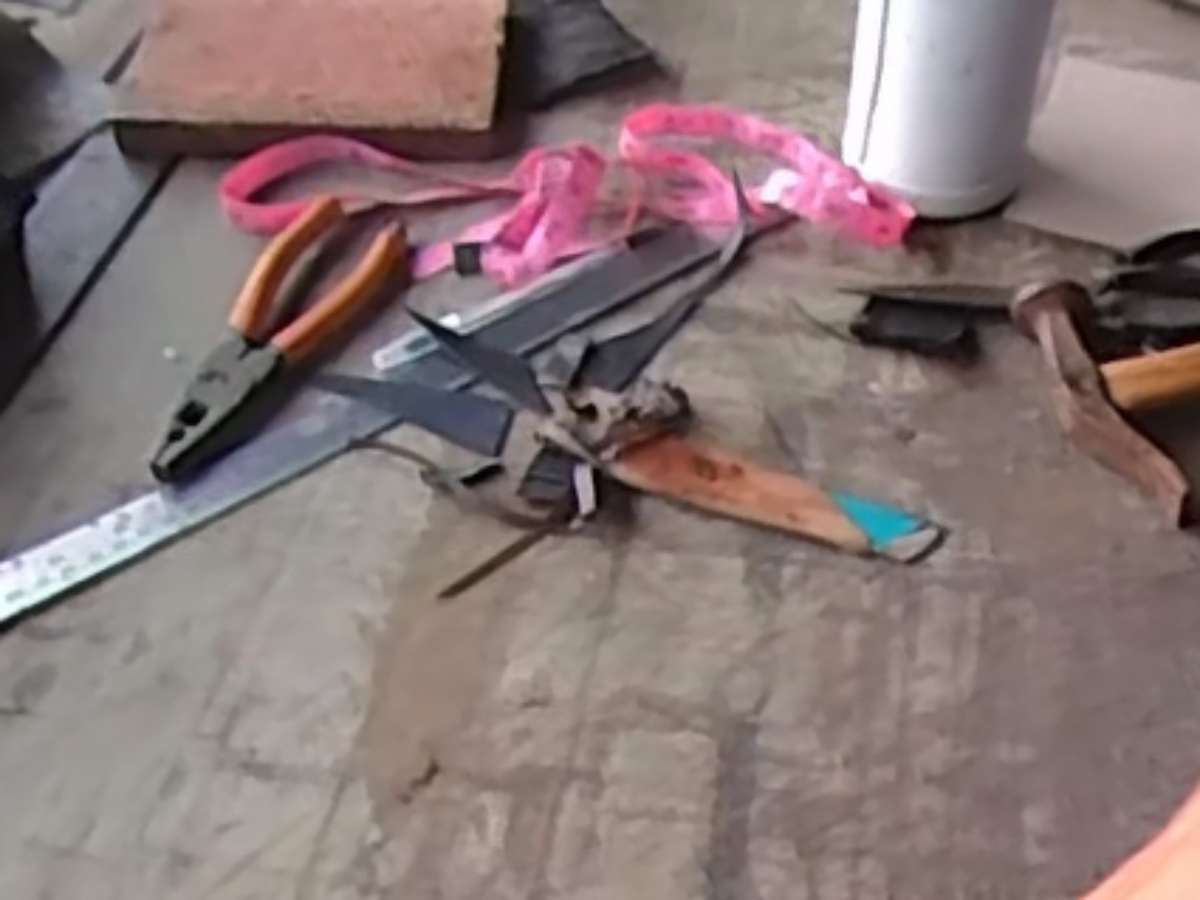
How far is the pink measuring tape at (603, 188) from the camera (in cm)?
71.8
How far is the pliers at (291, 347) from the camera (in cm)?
65.2
